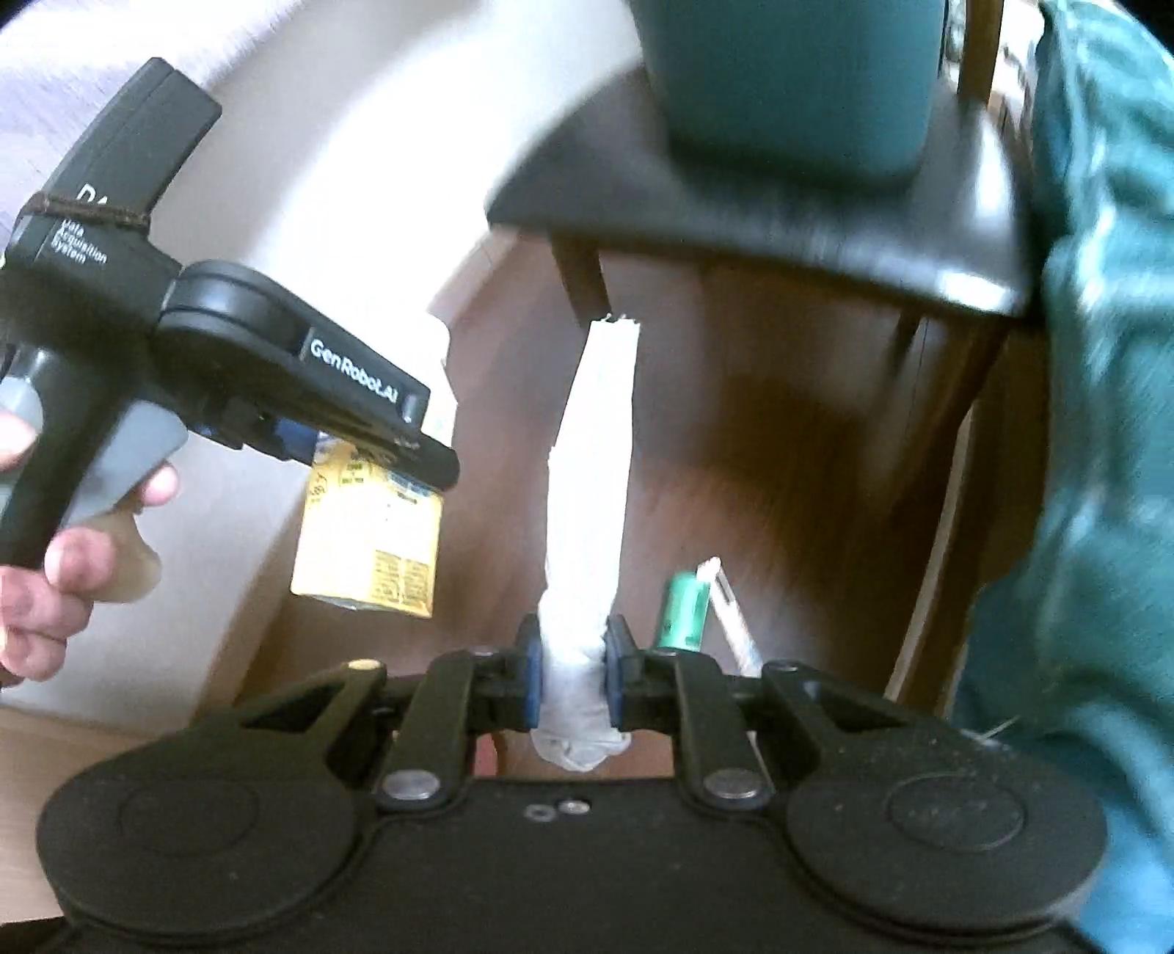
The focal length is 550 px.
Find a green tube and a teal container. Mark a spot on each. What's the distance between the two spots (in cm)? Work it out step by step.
Green tube: pixel (687, 597), depth: about 63.5 cm
Teal container: pixel (821, 87), depth: about 22.3 cm
Gap across the image: about 35.4 cm
Depth gap = 63.5 - 22.3 = 41.2 cm
Total distance = sqrt(gap across the image^2 + depth gap^2) = sqrt(35.4^2 + 41.2^2) = 54.3 cm
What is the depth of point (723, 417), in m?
0.76
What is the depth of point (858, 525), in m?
0.65
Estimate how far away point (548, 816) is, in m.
0.05
